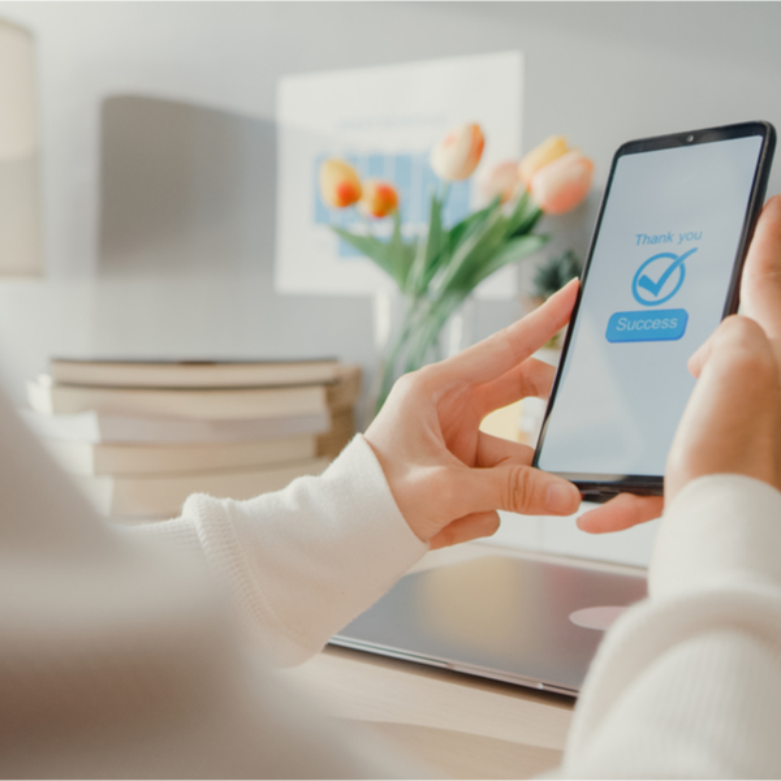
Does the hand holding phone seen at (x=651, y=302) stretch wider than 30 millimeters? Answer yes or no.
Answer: yes
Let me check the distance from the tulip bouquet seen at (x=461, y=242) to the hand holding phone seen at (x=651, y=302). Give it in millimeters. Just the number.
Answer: 282
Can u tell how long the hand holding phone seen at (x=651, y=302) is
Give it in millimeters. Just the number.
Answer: 183
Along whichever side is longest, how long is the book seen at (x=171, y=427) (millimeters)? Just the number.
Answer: 201
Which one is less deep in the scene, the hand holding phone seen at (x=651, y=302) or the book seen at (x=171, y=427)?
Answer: hand holding phone
